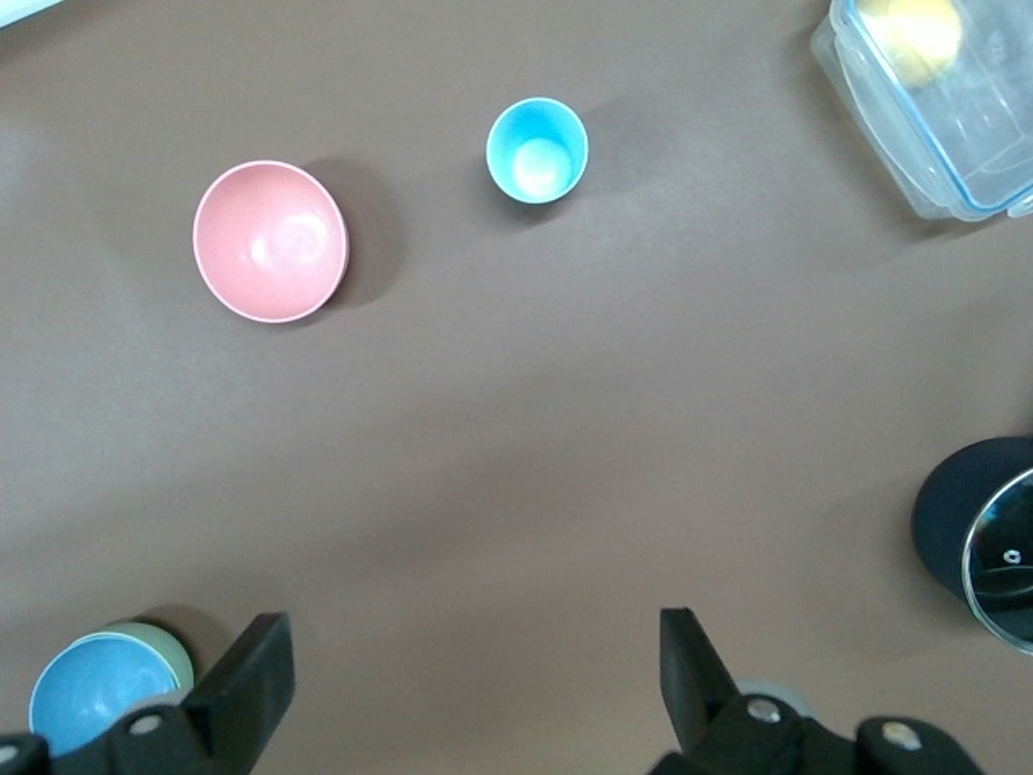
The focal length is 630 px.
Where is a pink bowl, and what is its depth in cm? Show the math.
Location: (270, 234)
Opposite edges: (216, 295), (323, 188)
Size in pixels = √((323 − 216)² + (295 − 188)²) = 151 px
Physical size ≈ 13.5 cm
Depth = focal length × physical size / size in pixels = 630 × 13.5 / 151 = 56.3 cm
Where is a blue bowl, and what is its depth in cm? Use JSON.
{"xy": [108, 670], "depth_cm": 63.6}
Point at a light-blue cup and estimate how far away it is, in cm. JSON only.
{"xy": [536, 152], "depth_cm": 54.2}
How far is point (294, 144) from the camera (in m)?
0.562
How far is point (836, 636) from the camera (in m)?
0.598
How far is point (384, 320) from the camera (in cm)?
58.3
